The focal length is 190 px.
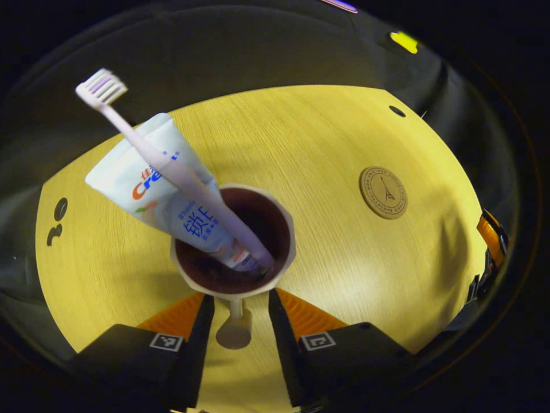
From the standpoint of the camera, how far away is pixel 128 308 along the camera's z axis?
0.121 m

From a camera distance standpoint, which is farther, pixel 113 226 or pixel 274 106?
pixel 274 106

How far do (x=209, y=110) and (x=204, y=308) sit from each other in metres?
0.307

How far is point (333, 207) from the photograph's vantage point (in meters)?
0.202

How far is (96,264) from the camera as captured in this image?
0.133 m

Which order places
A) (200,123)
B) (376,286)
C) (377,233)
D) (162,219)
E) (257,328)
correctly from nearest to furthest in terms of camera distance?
(162,219), (257,328), (376,286), (377,233), (200,123)

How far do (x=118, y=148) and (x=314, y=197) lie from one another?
187mm

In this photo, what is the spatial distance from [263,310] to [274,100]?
1.149 ft

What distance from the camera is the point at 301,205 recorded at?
7.79 inches

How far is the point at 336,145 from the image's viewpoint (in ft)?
0.797

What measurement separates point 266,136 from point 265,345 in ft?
0.927

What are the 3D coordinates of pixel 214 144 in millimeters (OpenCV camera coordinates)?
(-77, -94, 221)

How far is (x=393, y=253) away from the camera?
0.186 metres

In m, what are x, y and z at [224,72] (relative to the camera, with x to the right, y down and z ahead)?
(-0.064, -0.239, 0.206)

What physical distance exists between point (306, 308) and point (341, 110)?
348 mm

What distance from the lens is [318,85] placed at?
0.325 metres

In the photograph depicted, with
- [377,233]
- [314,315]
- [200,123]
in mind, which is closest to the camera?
[314,315]

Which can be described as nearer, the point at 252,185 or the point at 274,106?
the point at 252,185

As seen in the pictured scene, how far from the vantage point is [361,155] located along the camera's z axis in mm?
242

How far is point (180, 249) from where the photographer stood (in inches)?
3.52

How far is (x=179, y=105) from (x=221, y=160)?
170 mm

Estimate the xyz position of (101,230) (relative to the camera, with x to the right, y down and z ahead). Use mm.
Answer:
(-215, 35, 152)

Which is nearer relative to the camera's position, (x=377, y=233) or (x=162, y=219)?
(x=162, y=219)
